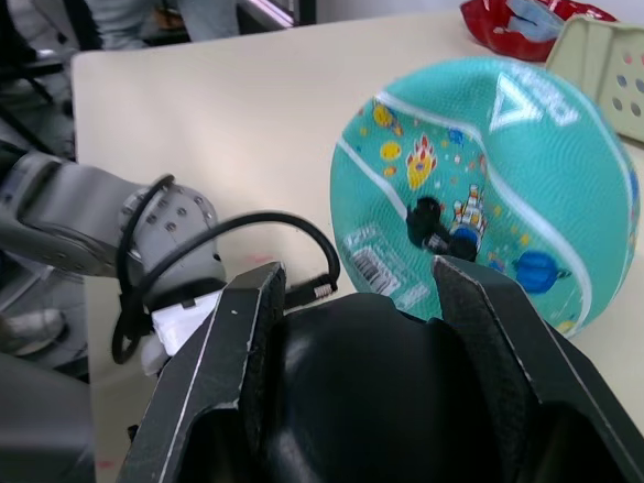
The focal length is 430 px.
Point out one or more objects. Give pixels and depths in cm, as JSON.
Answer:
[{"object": "black T-handle", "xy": [426, 223], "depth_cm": 23.1}]

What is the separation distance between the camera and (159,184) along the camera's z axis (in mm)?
248

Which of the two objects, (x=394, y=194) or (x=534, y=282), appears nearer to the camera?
(x=534, y=282)

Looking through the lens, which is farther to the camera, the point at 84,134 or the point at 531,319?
the point at 84,134

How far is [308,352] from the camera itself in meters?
0.073

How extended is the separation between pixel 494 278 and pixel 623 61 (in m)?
0.472

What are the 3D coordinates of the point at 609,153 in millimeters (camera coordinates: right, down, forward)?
(131, -40, 194)

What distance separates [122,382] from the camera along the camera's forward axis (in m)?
0.263

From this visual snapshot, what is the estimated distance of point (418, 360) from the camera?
0.241ft

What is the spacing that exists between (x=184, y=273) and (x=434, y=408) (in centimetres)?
18.1

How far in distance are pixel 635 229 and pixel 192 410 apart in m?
0.236

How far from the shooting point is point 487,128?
0.218m

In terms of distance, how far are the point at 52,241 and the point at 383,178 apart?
19.6 cm

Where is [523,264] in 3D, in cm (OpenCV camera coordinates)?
(9.3, 1.1, 19.8)

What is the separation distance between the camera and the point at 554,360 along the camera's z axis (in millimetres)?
61

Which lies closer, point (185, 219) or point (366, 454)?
point (366, 454)

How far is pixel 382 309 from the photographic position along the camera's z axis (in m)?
0.083

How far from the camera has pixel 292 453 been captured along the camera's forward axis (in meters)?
0.063
